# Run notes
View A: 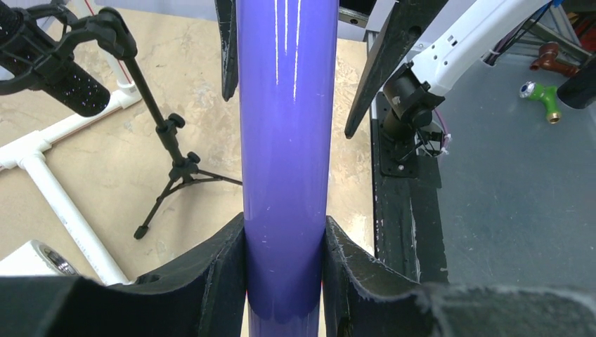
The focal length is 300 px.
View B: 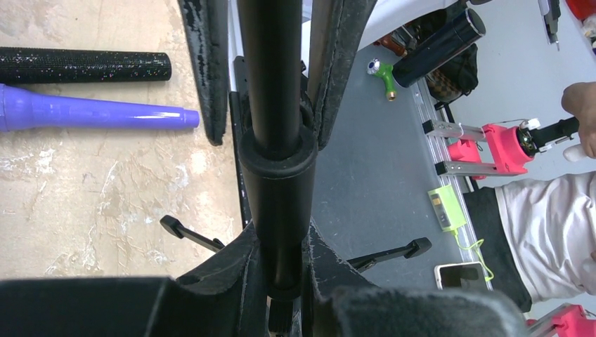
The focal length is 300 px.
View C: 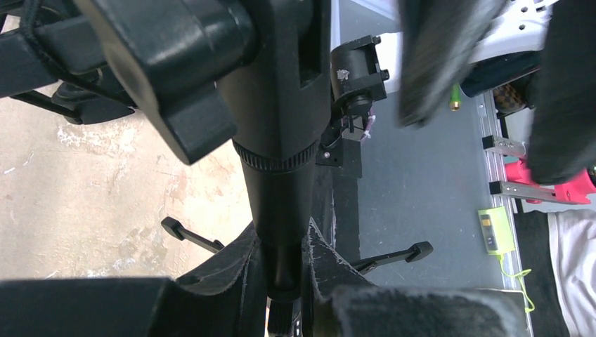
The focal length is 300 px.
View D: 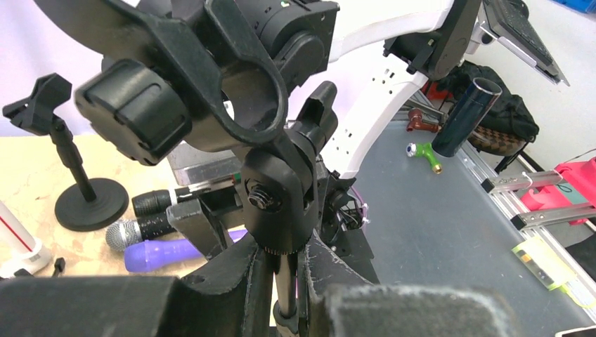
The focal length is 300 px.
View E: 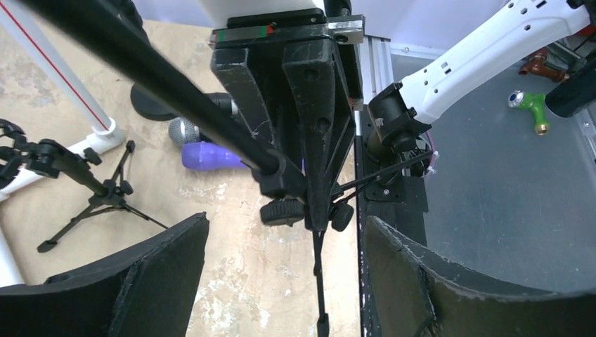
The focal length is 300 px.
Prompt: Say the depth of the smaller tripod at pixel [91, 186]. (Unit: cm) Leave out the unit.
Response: 36.4

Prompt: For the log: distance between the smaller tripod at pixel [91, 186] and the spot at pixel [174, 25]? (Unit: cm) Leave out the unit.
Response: 42.2

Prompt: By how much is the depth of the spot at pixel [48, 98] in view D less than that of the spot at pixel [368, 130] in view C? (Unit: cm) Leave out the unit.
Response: 17.5

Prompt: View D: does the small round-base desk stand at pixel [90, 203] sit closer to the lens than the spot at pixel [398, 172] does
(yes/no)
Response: Yes

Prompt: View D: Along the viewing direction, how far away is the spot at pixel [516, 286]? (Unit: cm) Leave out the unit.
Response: 58.6

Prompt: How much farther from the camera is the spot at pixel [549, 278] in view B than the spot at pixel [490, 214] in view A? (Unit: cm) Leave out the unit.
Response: 34.2

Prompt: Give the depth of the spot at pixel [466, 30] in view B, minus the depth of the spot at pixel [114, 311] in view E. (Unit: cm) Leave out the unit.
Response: 55.2

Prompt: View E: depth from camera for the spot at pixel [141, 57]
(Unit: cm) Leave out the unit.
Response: 6.8

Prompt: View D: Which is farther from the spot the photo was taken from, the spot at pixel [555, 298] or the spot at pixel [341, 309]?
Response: spot at pixel [555, 298]

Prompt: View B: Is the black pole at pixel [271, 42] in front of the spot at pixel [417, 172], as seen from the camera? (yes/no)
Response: Yes

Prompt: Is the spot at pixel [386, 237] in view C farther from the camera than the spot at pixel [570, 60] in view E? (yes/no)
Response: No

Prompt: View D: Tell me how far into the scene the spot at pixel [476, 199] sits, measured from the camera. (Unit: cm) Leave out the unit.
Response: 74.2

